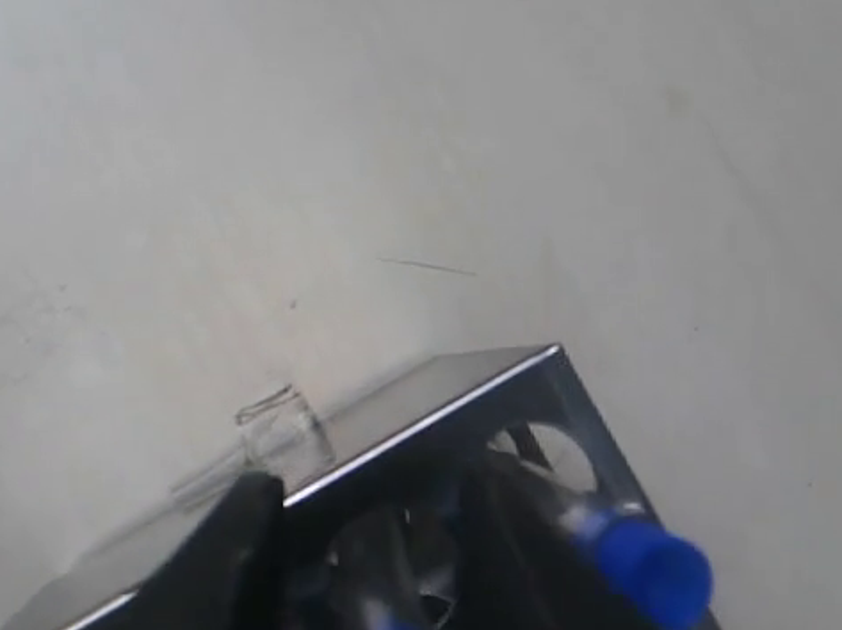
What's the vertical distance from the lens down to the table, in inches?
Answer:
It's 8.7 inches up.
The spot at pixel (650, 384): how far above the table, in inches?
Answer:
It's 0.0 inches up.
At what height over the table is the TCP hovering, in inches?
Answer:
The drop is 3.9 inches.
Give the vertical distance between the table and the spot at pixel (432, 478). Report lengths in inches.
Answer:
It's 3.4 inches up.
